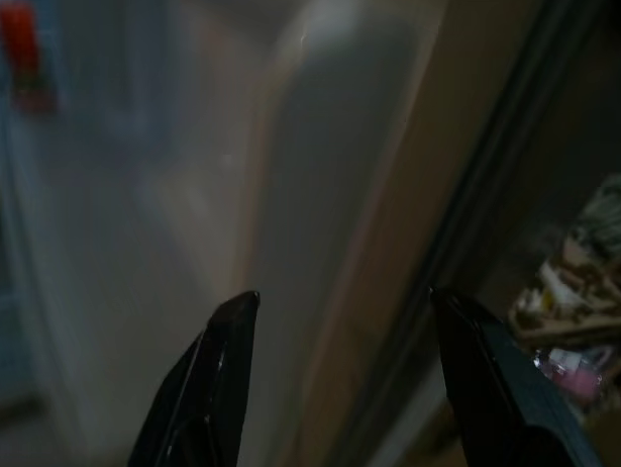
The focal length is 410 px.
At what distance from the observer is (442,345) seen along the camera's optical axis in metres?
0.103

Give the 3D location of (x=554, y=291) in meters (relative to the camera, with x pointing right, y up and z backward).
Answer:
(0.406, -0.096, -0.677)

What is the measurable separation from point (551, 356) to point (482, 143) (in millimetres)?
655

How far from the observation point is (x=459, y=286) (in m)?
0.106

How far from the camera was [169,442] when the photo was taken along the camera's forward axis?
0.215ft

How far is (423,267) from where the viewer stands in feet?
0.334

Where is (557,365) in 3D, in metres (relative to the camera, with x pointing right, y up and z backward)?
(0.367, -0.195, -0.605)

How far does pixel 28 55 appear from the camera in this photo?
34.4cm

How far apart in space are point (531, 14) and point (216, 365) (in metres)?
0.088

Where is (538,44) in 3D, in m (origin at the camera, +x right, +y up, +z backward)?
(0.042, 0.035, -0.074)

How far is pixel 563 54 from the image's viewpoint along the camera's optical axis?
75mm

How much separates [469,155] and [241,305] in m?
0.063

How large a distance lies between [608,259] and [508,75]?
99.5 cm

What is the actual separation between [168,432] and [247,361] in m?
0.033

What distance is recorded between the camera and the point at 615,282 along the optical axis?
74.2cm

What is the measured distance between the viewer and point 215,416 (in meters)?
0.072

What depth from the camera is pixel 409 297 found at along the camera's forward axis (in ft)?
0.345
